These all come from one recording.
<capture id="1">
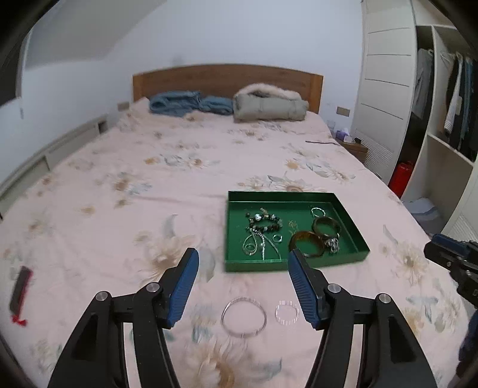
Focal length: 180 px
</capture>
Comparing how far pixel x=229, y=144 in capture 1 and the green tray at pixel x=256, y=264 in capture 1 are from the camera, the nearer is the green tray at pixel x=256, y=264 in capture 1.
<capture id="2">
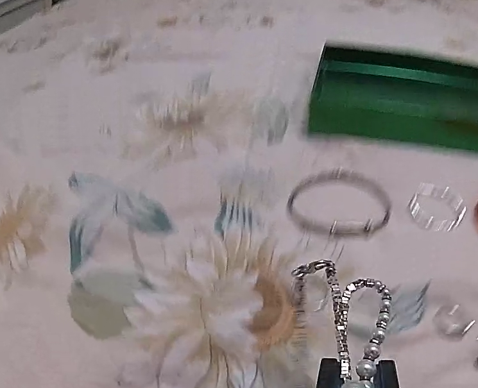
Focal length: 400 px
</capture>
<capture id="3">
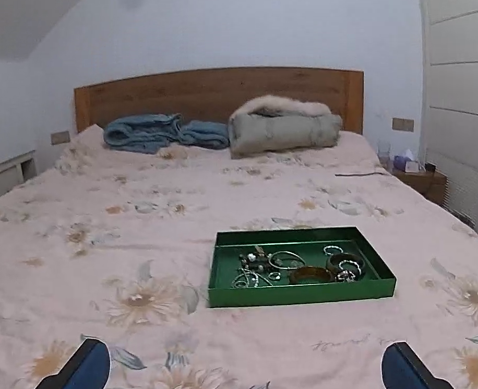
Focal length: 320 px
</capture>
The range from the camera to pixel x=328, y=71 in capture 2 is 47.8 centimeters.
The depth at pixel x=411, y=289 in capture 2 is 19.7 centimeters.
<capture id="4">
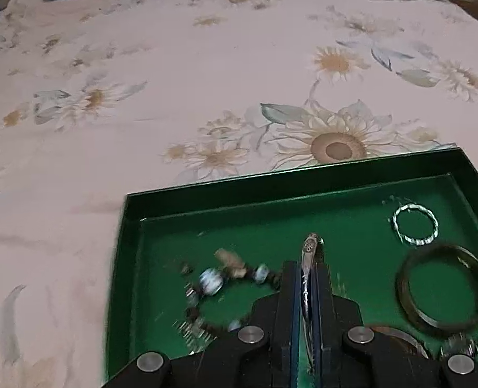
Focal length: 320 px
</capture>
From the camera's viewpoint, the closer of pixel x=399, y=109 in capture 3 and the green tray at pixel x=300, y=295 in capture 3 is the green tray at pixel x=300, y=295 in capture 3.
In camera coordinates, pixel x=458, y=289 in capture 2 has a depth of 19.3 centimeters.
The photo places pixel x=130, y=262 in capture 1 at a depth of 29.7 centimeters.
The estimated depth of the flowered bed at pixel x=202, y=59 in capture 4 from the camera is 47.5 centimeters.
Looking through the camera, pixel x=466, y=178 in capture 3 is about 147.5 centimeters away.
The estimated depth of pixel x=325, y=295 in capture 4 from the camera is 9.7 centimeters.
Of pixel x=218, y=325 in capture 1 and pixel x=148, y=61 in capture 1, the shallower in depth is pixel x=218, y=325 in capture 1.
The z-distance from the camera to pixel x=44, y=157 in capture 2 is 34.4 centimeters.
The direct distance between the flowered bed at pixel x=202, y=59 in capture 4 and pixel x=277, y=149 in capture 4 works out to 25.3 centimeters.
